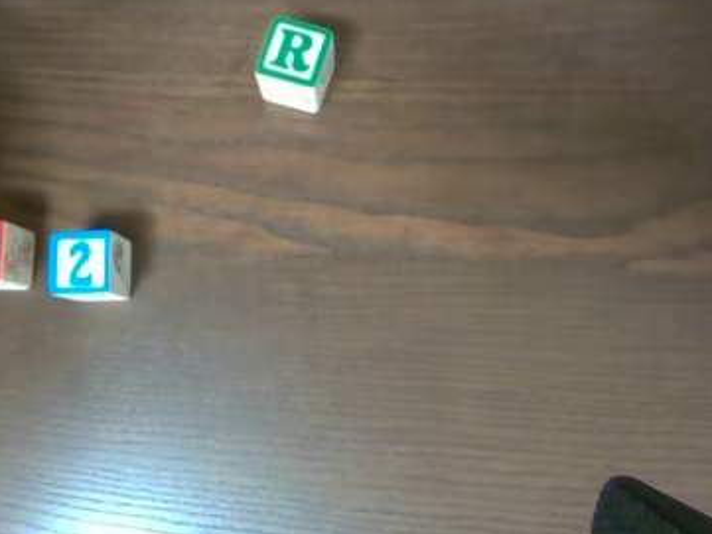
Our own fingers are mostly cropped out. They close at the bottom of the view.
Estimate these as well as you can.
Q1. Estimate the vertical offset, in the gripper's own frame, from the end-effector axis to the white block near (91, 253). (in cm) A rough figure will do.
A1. down by 3cm

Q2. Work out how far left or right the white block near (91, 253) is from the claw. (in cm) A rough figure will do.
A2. left by 8cm

